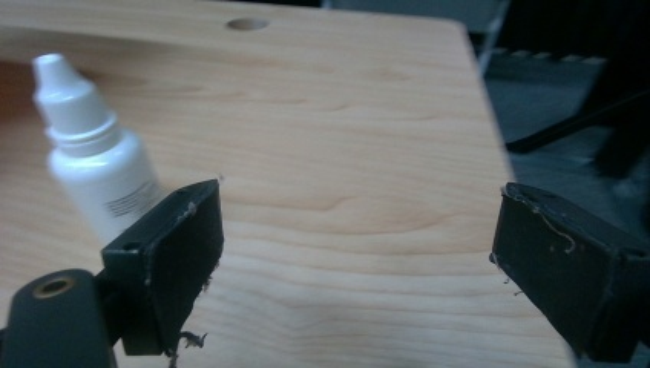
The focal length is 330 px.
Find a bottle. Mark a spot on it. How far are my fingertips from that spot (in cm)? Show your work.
Where the fingertips would meet: at (350, 209), depth ~ 11.2 cm
Bottle: at (98, 163), depth ~ 12.2 cm
Ahead = object depth - fingertip depth = 12.2 - 11.2 = 1.0 cm
Right of the fingertips ~ -9.2 cm
Down from the fingertips ~ -1.6 cm
Total distance = sqrt(ahead**2 + right**2 + down**2) = sqrt(1.0**2 + (-9.2)**2 + (-1.6)**2) = 9.4 cm
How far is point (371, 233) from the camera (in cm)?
15.9
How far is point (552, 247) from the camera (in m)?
0.075
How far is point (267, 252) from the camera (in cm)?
15.0
